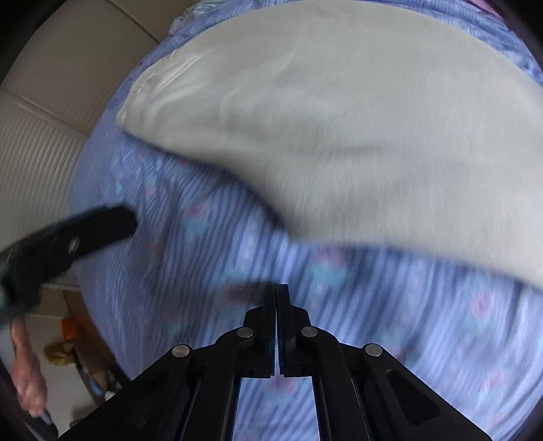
- Looking at this photo, what's the depth of the surface at x=195, y=108, in centimetres?
- 15.7 centimetres
- Straight-line distance, the surface at x=195, y=108 to the surface at x=328, y=60, in centimetres?
- 12.3 centimetres
- The surface at x=316, y=124 nearer to the lens than the surface at x=138, y=227? True or false?
- true
- The surface at x=328, y=60 is how far from the camera, in centimetres?
- 11.9 centimetres
- depth from camera for the surface at x=129, y=314
Use centimetres.
- 17.8 centimetres
- Which is nearer to us in this shot, the surface at x=253, y=229 or the surface at x=155, y=212?
- the surface at x=253, y=229
- Estimate, in the real 3D scene, the distance from the surface at x=253, y=229 to the surface at x=155, y=212. Use centimetres.
- 11.3 centimetres
- Give the 3D distance separating the surface at x=129, y=314 and the surface at x=316, y=124. Use centimetres.
- 25.0 centimetres
